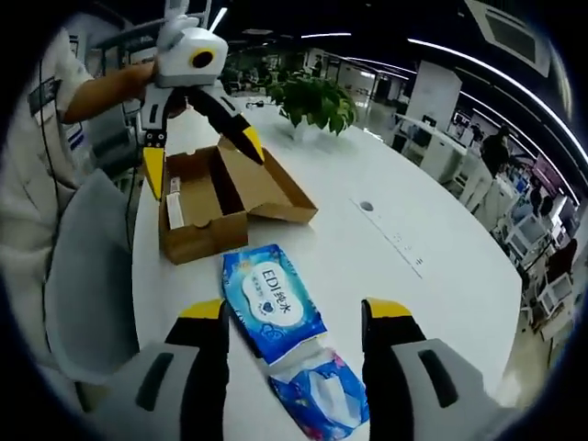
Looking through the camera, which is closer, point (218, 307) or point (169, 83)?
point (218, 307)

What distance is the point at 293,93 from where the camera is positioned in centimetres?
61.4

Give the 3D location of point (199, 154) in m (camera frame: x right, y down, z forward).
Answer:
(-0.262, -0.171, 0.468)

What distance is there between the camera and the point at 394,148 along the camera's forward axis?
11.072 ft

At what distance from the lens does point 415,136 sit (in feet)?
11.131

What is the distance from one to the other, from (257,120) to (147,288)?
3.162 ft

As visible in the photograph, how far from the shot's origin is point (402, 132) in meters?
3.496

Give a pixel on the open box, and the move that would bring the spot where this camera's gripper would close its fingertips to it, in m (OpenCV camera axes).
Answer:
[220,197], offset (-0.195, -0.103, 0.328)

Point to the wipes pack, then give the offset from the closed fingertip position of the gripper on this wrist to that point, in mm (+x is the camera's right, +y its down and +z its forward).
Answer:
[272,301], offset (-44, 67, 131)

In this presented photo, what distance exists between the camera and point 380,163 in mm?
766

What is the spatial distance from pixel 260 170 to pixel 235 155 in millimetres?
81

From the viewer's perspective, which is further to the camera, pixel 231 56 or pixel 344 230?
pixel 231 56

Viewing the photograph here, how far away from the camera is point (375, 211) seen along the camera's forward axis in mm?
506

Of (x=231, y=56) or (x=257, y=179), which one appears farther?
(x=231, y=56)

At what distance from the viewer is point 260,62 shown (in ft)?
15.321

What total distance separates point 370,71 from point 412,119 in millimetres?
3289

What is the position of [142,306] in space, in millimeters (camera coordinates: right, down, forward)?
(-266, 157, 233)

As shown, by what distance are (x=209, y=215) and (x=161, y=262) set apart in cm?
15.4

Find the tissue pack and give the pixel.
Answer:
(321, 405)

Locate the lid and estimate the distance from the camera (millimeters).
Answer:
[271, 185], 479 millimeters

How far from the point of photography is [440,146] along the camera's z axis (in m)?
2.141
